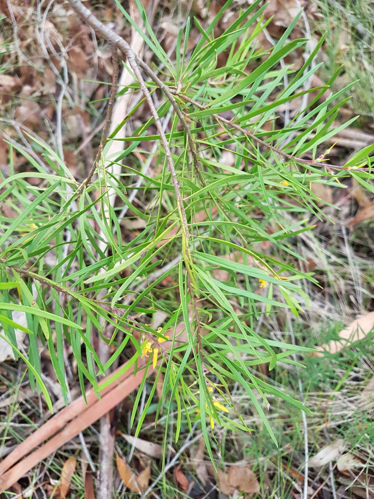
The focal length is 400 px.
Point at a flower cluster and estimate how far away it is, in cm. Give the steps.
Position in the image: (154, 350)
Edges: (153, 368), (161, 328)
Size in pixels = √((161 − 153)² + (368 − 328)²) = 41 px
Real size ≈ 2.7 cm
Depth = focal length × real size ÷ size in pixels = 400 × 2.7 ÷ 41 = 26.3 cm
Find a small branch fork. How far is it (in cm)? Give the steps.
Position in the image: (105, 122)
Edges: (78, 196), (116, 46)
Size in pixels = √((116 − 78)² + (196 − 46)²) = 155 px
Real size ≈ 9.6 cm
Depth = focal length × real size ÷ size in pixels = 400 × 9.6 ÷ 155 = 24.8 cm
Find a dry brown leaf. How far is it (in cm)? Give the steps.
Position in the image: (145, 446)
Edges: (121, 434), (162, 454)
Size in pixels = √((162 − 121)² + (454 − 434)²) = 46 px
Real size ≈ 5.0 cm
Depth = focal length × real size ÷ size in pixels = 400 × 5.0 ÷ 46 = 43.5 cm
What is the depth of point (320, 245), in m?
0.486
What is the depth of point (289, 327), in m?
0.455
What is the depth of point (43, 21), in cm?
48.1
